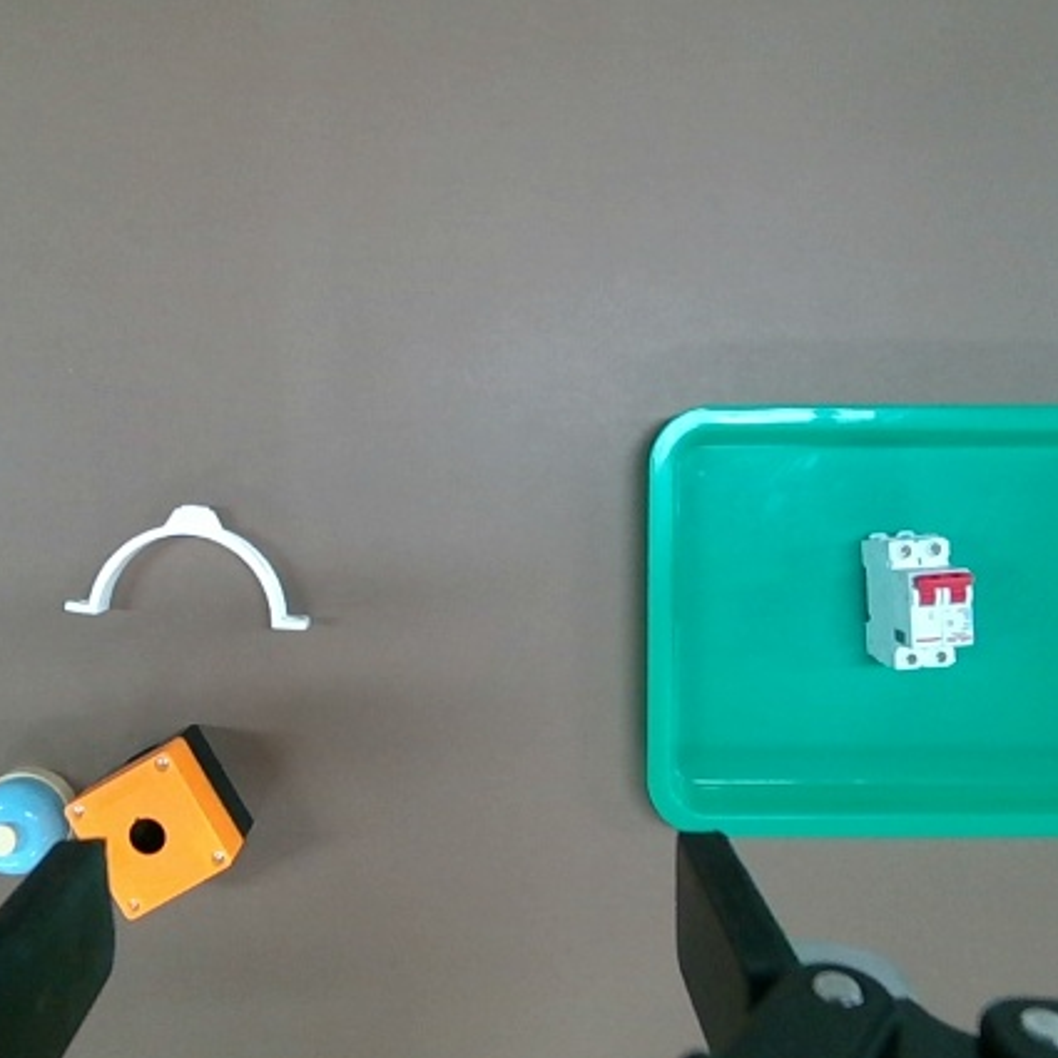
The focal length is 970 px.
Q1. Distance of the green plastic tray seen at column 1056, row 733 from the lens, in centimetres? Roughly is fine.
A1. 61cm

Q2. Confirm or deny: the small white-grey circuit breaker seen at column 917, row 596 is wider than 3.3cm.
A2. yes

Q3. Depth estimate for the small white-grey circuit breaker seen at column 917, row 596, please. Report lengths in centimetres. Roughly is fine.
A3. 54cm

